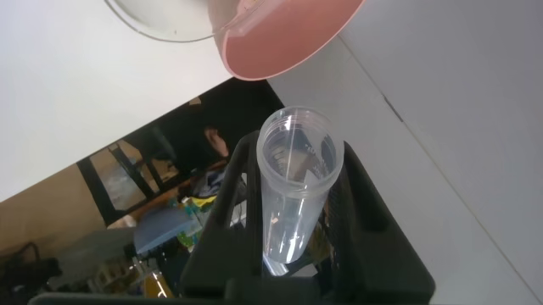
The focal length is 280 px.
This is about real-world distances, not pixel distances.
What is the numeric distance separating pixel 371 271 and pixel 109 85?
0.965 ft

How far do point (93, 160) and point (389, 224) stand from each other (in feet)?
2.981

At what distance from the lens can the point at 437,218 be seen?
0.418 metres

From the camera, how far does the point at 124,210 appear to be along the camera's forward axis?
80.4 centimetres

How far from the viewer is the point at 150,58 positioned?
0.894 feet

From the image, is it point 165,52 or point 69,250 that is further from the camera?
point 69,250

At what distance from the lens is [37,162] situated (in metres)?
0.320

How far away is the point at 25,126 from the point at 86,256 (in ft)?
7.014

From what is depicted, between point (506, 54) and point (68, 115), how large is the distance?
424 millimetres

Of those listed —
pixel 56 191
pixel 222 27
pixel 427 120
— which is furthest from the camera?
pixel 56 191

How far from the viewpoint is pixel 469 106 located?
294 millimetres

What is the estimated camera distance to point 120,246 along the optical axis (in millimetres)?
2107

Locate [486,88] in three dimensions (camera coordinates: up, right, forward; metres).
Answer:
(0.067, 0.216, 0.271)

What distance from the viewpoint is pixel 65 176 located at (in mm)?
1392

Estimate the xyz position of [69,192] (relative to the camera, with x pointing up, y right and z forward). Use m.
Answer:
(-0.204, -1.095, 1.497)

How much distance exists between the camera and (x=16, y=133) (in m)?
0.262

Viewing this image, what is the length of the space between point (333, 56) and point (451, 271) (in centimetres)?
39.6

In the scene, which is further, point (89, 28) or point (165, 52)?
point (165, 52)

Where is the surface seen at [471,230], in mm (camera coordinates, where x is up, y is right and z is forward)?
(-108, 291, 393)

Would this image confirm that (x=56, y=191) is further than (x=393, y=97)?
Yes

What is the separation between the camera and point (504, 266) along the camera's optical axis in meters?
0.374

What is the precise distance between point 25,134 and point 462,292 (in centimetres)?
62.7

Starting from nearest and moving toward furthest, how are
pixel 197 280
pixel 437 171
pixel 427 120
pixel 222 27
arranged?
pixel 197 280 → pixel 222 27 → pixel 427 120 → pixel 437 171
